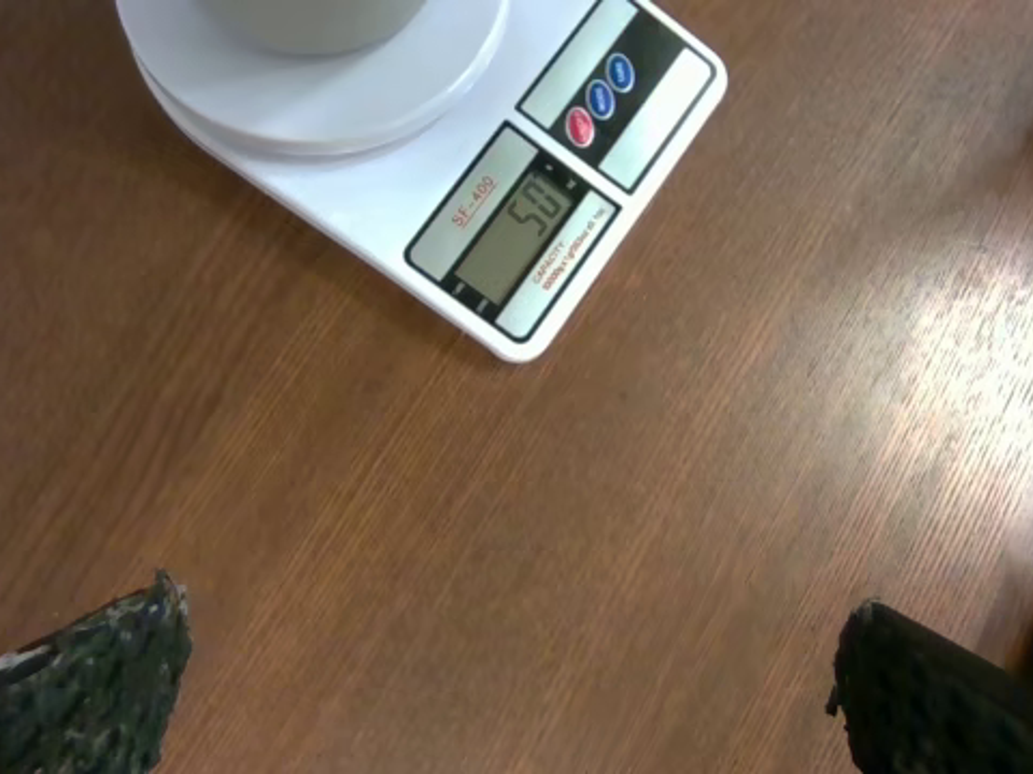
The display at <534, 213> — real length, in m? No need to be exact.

Around 0.05m

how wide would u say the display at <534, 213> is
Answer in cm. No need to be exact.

Around 2cm

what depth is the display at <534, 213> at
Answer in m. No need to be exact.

Around 0.26m

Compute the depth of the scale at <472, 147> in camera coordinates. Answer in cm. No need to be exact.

Around 26cm

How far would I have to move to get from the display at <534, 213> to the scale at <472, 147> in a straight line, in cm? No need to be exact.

Around 3cm

